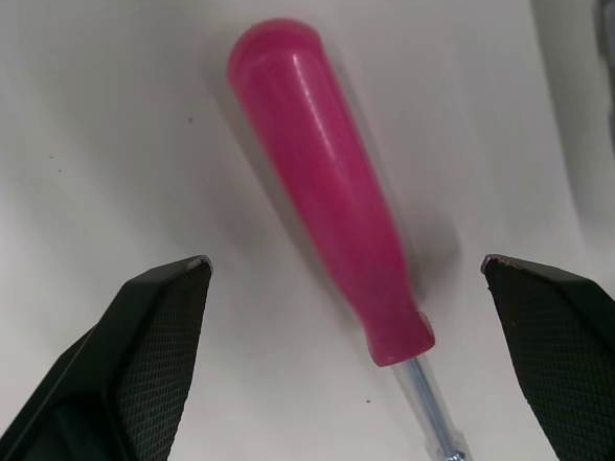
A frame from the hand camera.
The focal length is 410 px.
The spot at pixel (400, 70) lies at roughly 88 mm from the camera.
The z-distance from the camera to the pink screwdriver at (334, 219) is 88 mm.
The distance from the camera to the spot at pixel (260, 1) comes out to 82 mm.
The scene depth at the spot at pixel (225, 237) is 101 mm.
